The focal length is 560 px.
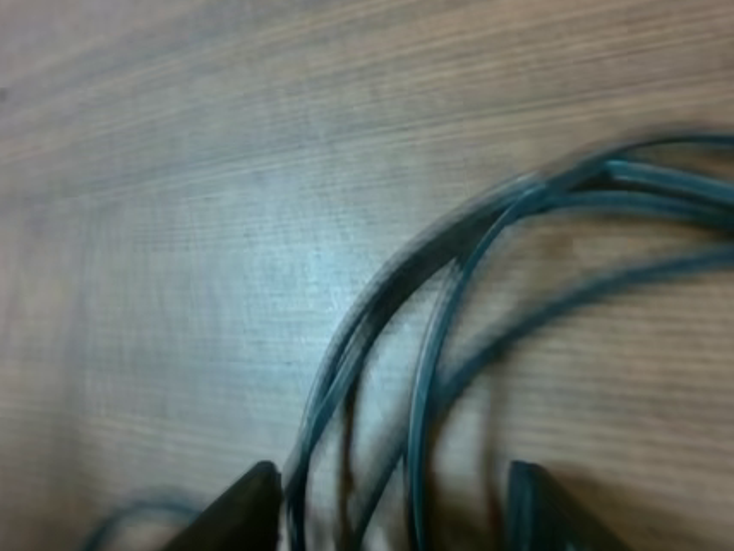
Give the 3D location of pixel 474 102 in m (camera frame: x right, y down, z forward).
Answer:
(0.024, -0.039, 0.123)

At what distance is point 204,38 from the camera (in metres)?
0.18

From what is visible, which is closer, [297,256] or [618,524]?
[618,524]

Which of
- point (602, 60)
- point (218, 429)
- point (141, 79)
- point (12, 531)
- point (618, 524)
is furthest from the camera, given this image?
point (141, 79)

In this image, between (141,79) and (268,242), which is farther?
(141,79)

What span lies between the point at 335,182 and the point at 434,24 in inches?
1.76

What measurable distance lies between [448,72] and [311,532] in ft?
0.35

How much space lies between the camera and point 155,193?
6.75 inches

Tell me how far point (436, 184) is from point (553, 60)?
36mm

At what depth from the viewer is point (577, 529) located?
0.218 feet

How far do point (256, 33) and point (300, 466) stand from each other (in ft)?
0.40

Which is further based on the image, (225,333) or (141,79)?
(141,79)

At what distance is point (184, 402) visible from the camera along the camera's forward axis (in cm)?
14.5

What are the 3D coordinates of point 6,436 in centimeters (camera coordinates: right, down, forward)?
(-11.3, 5.1, 18.1)

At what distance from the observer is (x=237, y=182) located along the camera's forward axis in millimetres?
155

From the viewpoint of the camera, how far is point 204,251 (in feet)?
0.51

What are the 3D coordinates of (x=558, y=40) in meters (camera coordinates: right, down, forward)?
(0.041, -0.050, 0.116)

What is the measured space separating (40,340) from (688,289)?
184 millimetres

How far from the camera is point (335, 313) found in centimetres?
12.8

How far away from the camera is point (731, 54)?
0.10 m

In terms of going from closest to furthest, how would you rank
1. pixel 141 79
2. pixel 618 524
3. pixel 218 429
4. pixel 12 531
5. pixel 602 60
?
pixel 618 524, pixel 602 60, pixel 218 429, pixel 12 531, pixel 141 79

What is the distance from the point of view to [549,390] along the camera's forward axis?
101mm

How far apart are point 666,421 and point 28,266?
199mm
